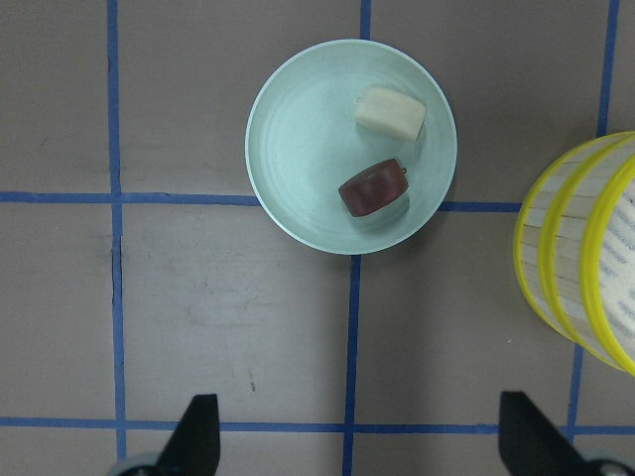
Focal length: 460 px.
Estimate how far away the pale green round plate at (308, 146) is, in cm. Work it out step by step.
Physical span ≈ 19.8 cm
Edge pixels: (350, 40), (350, 254)
Span in pixels = 254 − 40 = 214 px
Depth = focal length × physical span / span in pixels = 460 × 19.8 / 214 = 42.6 cm
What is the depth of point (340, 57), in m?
0.431
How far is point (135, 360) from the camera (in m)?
0.474
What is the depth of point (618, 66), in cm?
45.3
